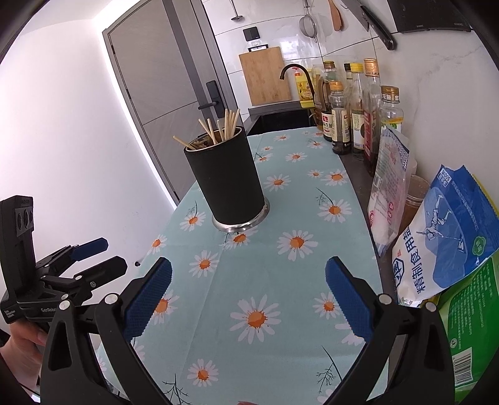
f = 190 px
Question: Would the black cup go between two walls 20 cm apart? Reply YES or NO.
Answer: YES

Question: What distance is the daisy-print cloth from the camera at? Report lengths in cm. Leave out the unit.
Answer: 20.9

